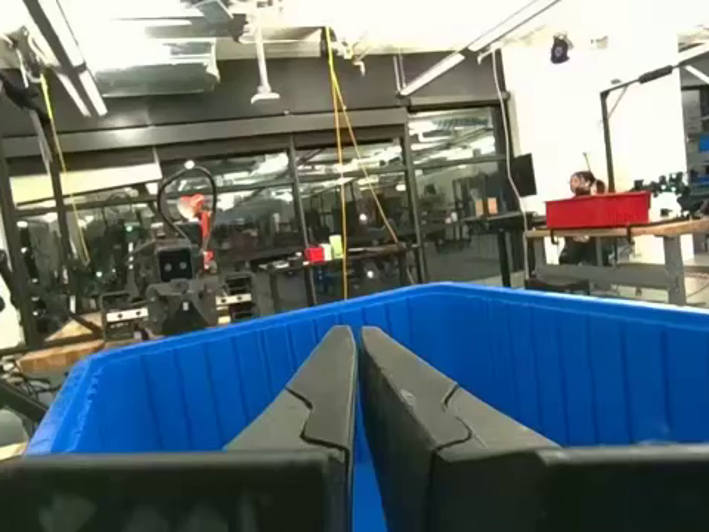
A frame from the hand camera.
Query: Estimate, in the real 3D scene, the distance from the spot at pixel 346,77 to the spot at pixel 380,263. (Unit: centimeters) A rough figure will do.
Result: About 208cm
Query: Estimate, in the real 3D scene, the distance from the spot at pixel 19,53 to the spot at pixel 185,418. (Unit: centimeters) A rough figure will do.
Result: About 436cm
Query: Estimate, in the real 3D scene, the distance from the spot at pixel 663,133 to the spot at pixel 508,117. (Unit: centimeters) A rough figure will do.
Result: About 200cm
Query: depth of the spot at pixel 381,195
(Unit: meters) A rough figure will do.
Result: About 5.37m
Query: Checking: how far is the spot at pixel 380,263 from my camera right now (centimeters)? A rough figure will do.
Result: About 511cm
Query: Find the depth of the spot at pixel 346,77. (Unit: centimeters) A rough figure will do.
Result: About 527cm
